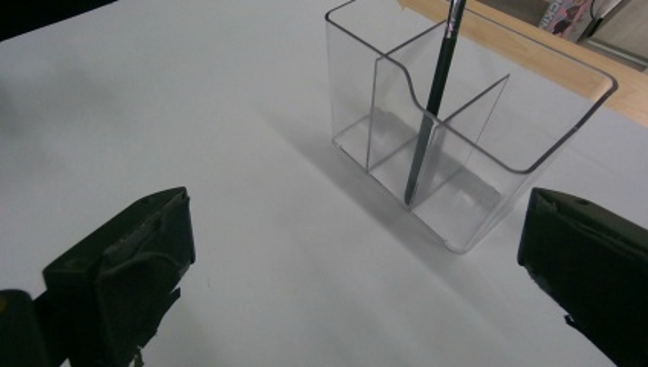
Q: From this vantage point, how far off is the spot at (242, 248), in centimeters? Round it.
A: In camera coordinates, the spot at (242, 248) has a depth of 21cm.
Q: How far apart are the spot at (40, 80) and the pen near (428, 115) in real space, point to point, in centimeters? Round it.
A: The real-world distance between the spot at (40, 80) and the pen near (428, 115) is approximately 37cm.
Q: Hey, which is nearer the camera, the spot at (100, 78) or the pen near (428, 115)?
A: Comparing how far the spot at (100, 78) and the pen near (428, 115) are from the camera, the nearer is the pen near (428, 115).
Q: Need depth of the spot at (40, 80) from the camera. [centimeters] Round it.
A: The camera is separated from the spot at (40, 80) by 32cm.
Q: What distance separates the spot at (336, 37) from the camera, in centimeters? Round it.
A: The spot at (336, 37) sits 18cm from the camera.
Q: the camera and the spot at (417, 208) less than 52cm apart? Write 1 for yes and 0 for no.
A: 1
